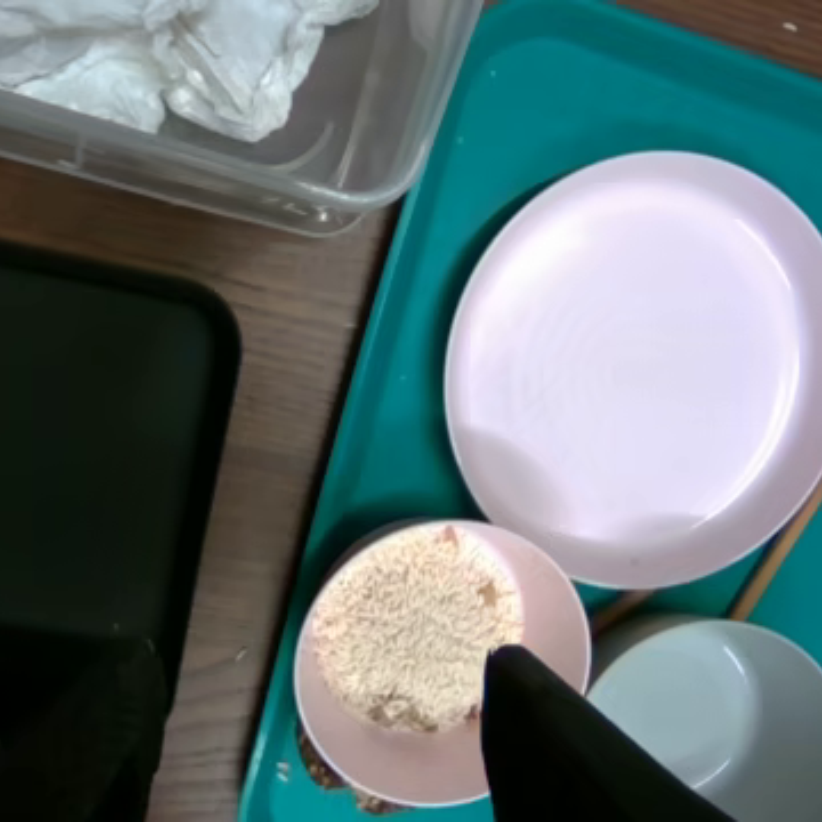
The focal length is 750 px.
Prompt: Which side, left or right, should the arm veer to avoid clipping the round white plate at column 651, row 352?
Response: left

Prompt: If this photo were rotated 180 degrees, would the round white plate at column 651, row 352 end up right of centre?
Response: no

